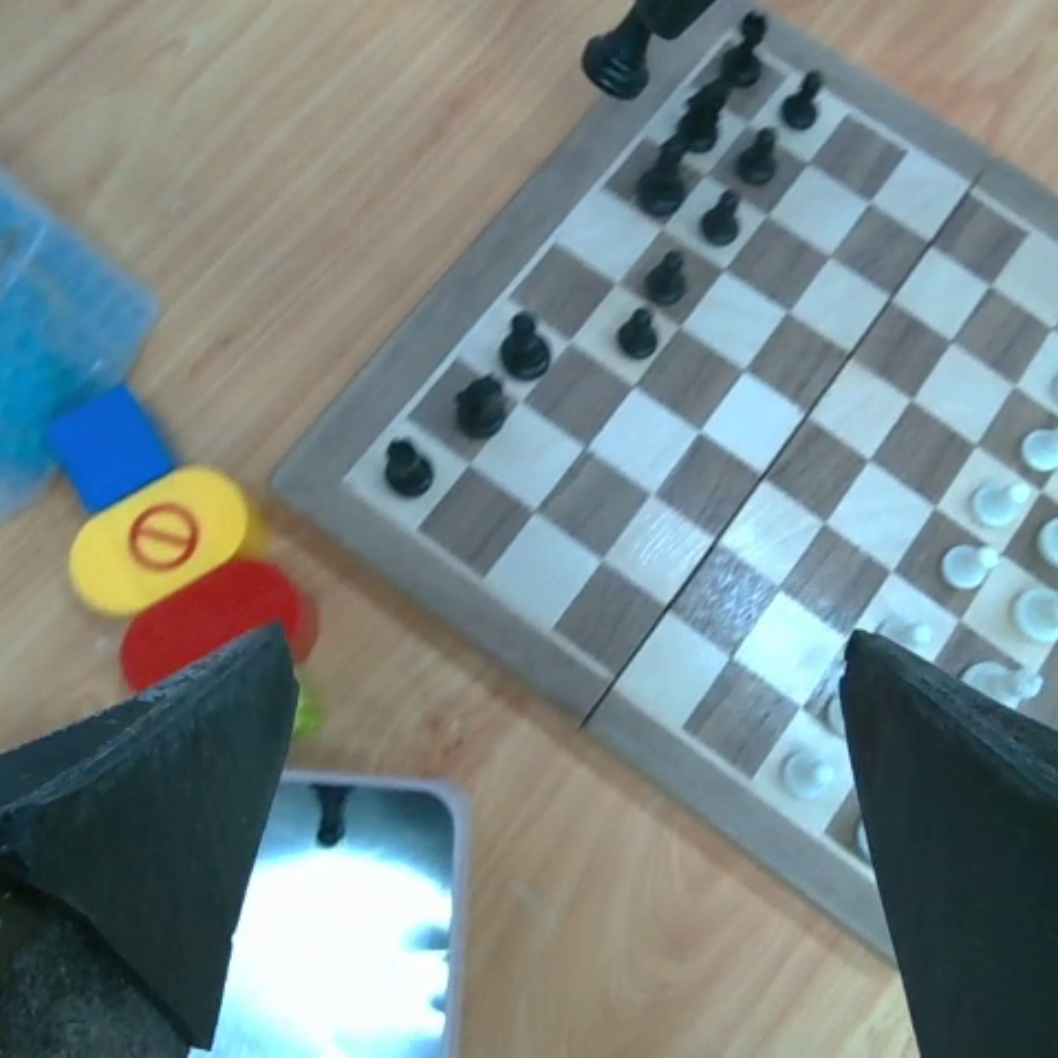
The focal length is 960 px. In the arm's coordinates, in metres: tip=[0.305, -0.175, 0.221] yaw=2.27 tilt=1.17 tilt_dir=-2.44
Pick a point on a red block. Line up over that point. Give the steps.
Red block: at (245, 596)
Where the gripper would land: (563, 740)
Offset right in the picture ≈ -0.110 m
Offset up in the picture ≈ 0.044 m
Picture right, in the arm's axes = (cos(yaw), sin(yaw)) = (cos(2.27), sin(2.27)) = (-0.644, 0.765)
Picture up, in the arm's axes = (-sin(yaw), cos(yaw)) = (-0.765, -0.644)
Move = offset right × picture right + offset up × picture up = -0.110 × (-0.644, 0.765) + 0.044 × (-0.765, -0.644) = (0.037, -0.112) m
New position = tip + move = (0.305, -0.175) + (0.037, -0.112) = (0.342, -0.287) m
Length of the move = √(0.037² + (-0.112)²) = 0.118 m
Already lined up (within 0.02 m)? 0.118 ≥ 0.02, so no
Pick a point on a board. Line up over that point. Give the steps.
Board: at (706, 508)
Where the gripper would land: (563, 740)
Offset right in the picture ≈ 0.051 m
Offset up in the picture ≈ 0.082 m
Picture right, in the arm's axes = (cos(yaw), sin(yaw)) = (cos(2.27), sin(2.27)) = (-0.644, 0.765)
Picture up, in the arm's axes = (-sin(yaw), cos(yaw)) = (-0.765, -0.644)
Move = offset right × picture right + offset up × picture up = 0.051 × (-0.644, 0.765) + 0.082 × (-0.765, -0.644) = (-0.096, -0.014) m
New position = tip + move = (0.305, -0.175) + (-0.096, -0.014) = (0.209, -0.189) m
Length of the move = √((-0.096)² + (-0.014)²) = 0.097 m
Already lined up (within 0.02 m)? 0.097 ≥ 0.02, so no
